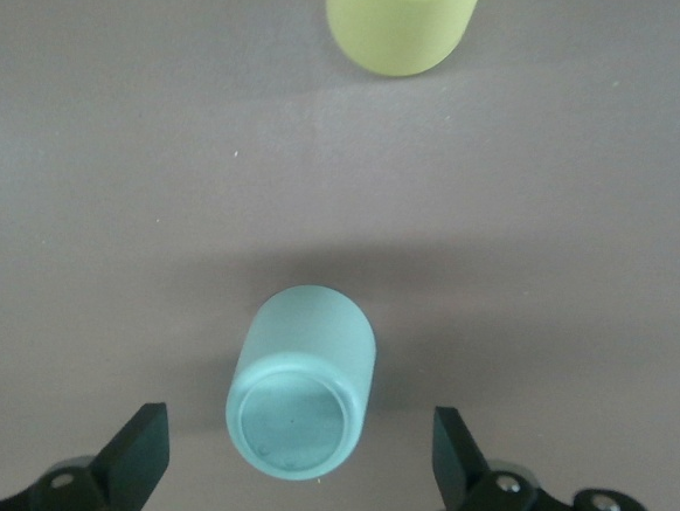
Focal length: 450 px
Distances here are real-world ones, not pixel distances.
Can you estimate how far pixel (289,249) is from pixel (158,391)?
Approx. 117 mm
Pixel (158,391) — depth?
Approx. 266 mm
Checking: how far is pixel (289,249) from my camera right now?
Approx. 251 mm
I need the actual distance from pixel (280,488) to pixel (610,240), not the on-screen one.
Approx. 239 mm
